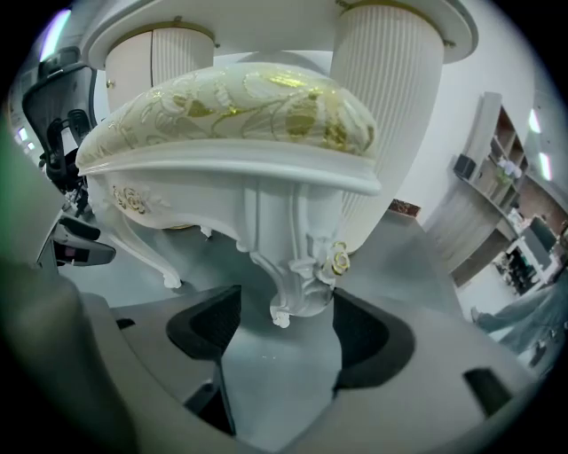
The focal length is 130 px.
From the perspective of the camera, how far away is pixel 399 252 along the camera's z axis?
1.674ft

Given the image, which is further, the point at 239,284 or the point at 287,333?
the point at 239,284

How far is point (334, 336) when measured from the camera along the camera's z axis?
0.29 metres

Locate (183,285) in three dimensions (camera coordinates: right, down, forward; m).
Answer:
(-0.338, 0.207, 0.364)

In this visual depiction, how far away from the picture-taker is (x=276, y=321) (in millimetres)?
286

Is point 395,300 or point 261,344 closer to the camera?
point 261,344

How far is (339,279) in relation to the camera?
0.42 m

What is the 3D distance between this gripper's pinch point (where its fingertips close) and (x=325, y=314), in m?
0.34

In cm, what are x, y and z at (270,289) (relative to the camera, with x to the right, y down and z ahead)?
(-4.4, 20.2, 39.1)

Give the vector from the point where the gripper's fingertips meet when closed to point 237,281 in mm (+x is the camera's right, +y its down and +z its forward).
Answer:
(-144, 131, 293)

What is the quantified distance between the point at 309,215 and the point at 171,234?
0.70 m

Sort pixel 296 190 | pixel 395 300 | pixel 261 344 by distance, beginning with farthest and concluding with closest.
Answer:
pixel 395 300 → pixel 261 344 → pixel 296 190

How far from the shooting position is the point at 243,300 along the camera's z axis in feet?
1.19

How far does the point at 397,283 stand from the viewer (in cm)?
40.7

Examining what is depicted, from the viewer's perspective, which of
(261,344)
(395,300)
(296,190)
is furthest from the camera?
(395,300)

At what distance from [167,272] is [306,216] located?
45.0 cm

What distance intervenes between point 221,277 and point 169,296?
189mm

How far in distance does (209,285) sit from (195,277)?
0.06m

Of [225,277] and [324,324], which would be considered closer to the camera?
[324,324]

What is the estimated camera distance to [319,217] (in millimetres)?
70

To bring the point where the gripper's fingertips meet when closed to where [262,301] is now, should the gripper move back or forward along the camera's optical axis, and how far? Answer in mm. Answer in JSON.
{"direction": "forward", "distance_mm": 256}

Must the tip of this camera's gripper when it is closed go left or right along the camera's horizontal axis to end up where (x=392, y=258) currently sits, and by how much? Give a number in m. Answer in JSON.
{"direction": "right", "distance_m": 0.482}

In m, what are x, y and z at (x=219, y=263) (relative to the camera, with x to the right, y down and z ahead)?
(-0.227, 0.139, 0.435)

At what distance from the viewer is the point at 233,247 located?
48.1cm

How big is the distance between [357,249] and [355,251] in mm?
14

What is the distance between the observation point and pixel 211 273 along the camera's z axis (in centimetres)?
40.8

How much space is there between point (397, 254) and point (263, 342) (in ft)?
2.08
